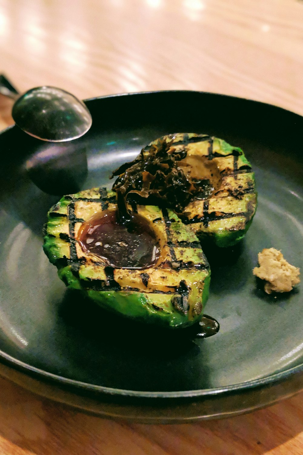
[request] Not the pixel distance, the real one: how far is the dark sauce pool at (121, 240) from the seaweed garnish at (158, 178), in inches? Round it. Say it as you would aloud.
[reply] two inches
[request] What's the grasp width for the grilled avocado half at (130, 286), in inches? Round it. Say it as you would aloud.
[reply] two inches
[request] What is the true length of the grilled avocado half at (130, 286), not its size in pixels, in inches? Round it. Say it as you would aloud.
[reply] four inches
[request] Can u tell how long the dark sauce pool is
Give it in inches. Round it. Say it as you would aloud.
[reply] two inches
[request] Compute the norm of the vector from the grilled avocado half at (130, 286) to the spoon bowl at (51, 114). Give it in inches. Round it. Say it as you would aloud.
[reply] six inches
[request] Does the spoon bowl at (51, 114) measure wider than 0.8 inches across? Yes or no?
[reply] yes
